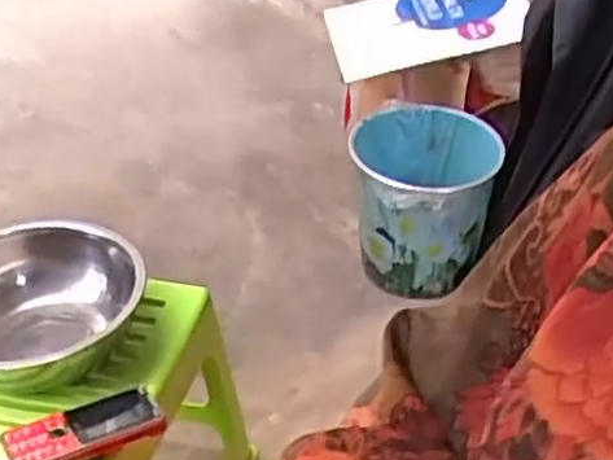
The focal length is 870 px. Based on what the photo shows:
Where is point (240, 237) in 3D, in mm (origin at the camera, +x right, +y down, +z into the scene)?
(-100, 13, 1354)

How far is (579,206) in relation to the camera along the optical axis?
299mm

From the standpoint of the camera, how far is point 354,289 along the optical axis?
1243mm

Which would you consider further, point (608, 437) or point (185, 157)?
point (185, 157)

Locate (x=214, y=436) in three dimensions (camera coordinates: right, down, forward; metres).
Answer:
(-0.116, 0.260, 1.095)

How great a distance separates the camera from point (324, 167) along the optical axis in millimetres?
1363

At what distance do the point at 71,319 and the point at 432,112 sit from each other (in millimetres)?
596

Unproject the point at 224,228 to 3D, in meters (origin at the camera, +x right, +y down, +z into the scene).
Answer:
(-0.124, -0.001, 1.359)

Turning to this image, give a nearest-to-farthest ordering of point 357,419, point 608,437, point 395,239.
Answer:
1. point 608,437
2. point 357,419
3. point 395,239

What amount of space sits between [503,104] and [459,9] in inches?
6.04

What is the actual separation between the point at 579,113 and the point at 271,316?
19.56 inches

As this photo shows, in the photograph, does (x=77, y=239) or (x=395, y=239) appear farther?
(x=395, y=239)

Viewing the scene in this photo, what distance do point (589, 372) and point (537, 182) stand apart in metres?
0.937

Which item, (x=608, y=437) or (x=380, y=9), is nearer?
(x=608, y=437)

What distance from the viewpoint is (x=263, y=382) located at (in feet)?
3.727

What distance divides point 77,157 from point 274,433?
0.661 metres

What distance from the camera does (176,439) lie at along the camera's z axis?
1105 millimetres

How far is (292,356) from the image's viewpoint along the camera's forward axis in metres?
1.170

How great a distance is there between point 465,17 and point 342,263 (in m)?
0.390

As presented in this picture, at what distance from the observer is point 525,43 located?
1.052m

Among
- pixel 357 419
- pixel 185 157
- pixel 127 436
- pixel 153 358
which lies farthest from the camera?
pixel 185 157

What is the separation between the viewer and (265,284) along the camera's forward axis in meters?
1.255

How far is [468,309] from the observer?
0.383 metres
